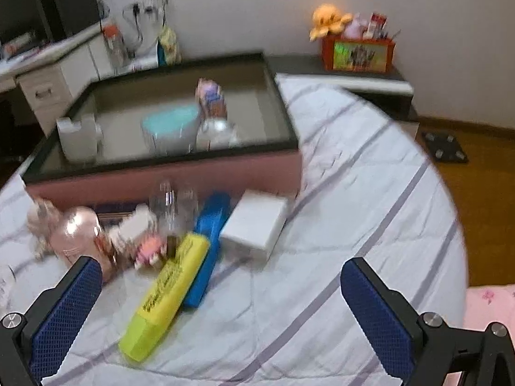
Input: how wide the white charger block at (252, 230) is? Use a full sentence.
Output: Side to side, the width of the white charger block at (252, 230) is about 0.040 m.
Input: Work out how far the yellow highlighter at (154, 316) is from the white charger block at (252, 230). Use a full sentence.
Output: distance from the yellow highlighter at (154, 316) to the white charger block at (252, 230) is roughly 0.095 m
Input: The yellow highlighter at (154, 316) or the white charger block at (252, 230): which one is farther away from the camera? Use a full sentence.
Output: Between the yellow highlighter at (154, 316) and the white charger block at (252, 230), the greater distance from the camera belongs to the white charger block.
